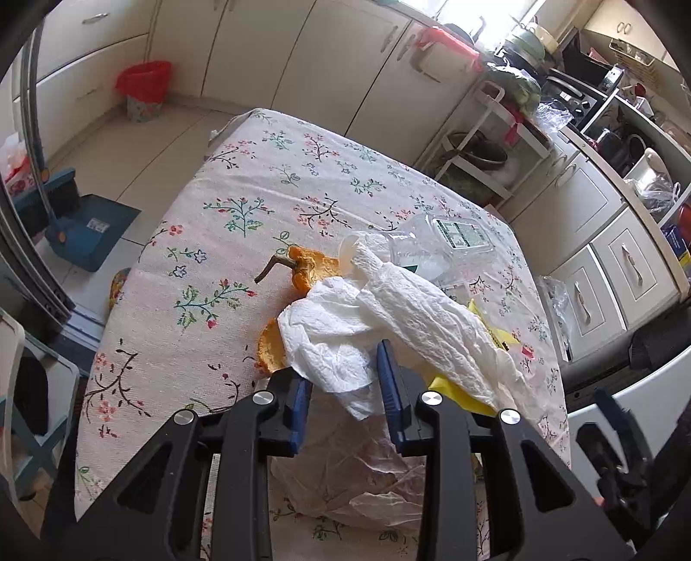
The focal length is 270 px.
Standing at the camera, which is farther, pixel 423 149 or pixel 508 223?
pixel 423 149

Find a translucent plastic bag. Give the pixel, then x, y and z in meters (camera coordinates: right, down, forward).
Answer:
(353, 474), at (0.005, 0.090, 0.099)

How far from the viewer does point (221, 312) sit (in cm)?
14.9

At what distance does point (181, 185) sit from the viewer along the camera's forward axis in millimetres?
696

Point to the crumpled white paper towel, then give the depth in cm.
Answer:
[389,314], 11.6 cm

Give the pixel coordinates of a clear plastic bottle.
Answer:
[431,245]

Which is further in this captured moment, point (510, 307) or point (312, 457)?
point (510, 307)

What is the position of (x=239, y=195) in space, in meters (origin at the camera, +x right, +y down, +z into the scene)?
(-0.087, -0.071, 0.203)

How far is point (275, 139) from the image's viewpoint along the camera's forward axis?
0.873ft

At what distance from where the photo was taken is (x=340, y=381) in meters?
0.097

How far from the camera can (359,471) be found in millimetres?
99

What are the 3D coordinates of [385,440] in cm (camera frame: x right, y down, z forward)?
(1.9, 7.0, 10.0)

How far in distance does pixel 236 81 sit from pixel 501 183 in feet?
4.097

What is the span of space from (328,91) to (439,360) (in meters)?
1.166

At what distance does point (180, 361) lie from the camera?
0.121m

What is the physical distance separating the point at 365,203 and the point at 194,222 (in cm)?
17.0

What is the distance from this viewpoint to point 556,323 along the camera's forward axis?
2.087 ft

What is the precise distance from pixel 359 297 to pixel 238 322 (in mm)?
79

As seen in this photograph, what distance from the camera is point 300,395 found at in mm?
83

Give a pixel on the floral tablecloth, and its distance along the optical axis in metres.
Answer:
[241,190], 0.206 metres

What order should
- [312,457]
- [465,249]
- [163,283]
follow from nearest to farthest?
[312,457] < [163,283] < [465,249]
